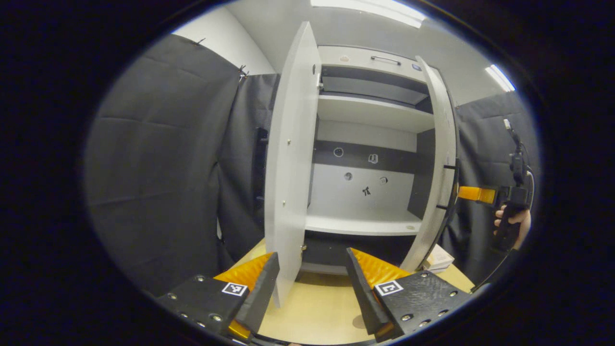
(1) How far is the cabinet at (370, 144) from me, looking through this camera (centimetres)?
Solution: about 69.8 cm
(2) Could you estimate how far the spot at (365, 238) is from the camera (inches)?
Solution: about 28.4 in
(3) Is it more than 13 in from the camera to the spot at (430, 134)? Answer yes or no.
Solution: yes
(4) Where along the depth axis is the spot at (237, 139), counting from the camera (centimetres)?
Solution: about 99.9 cm
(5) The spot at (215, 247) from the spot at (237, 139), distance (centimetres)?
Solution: about 92.4 cm
